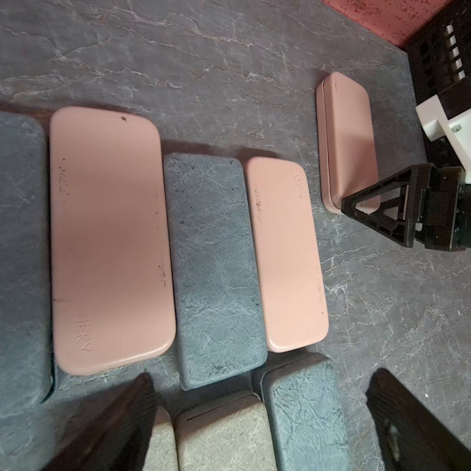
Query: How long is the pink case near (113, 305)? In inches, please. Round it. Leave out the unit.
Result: 6
